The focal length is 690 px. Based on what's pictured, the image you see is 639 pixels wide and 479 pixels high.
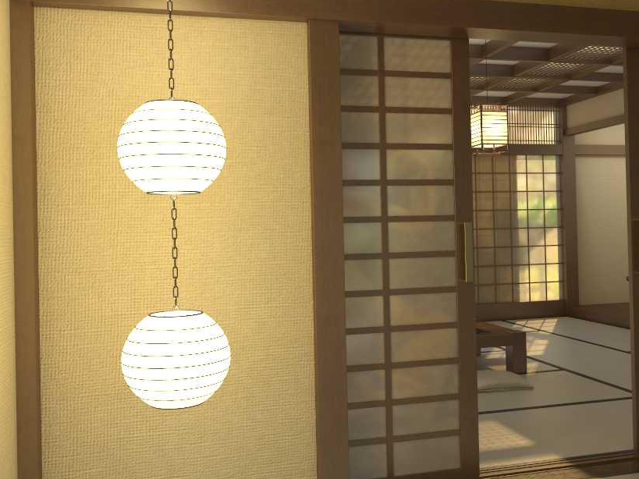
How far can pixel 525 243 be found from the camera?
9.34 meters

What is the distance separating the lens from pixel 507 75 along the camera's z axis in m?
7.49

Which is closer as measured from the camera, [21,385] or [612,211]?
[21,385]

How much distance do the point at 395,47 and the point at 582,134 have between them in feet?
22.8

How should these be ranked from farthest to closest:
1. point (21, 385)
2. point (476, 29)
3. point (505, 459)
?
1. point (505, 459)
2. point (476, 29)
3. point (21, 385)

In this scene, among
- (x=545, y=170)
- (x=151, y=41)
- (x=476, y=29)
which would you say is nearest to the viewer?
(x=151, y=41)

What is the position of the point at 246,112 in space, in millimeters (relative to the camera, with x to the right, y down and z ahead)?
(-329, -570, 3111)

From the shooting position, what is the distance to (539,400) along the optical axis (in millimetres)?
4942

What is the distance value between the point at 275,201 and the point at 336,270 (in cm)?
42

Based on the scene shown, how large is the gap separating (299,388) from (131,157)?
56.1 inches

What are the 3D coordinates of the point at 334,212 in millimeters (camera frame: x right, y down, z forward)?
(68, -123, 3155)

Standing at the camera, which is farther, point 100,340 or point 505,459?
point 505,459

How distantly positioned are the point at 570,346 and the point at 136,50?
5.61 metres

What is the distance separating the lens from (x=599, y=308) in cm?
907

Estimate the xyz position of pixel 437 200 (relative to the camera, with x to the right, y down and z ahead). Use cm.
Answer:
(59, -20, 346)

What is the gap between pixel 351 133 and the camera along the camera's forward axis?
336cm

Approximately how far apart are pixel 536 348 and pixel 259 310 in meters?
4.68

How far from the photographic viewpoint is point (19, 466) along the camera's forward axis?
282 cm

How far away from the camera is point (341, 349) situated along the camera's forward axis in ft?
10.4

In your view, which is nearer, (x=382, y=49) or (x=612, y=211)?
(x=382, y=49)

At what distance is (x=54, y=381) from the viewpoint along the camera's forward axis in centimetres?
294

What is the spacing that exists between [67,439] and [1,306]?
70 centimetres

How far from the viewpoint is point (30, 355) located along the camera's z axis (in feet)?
9.27
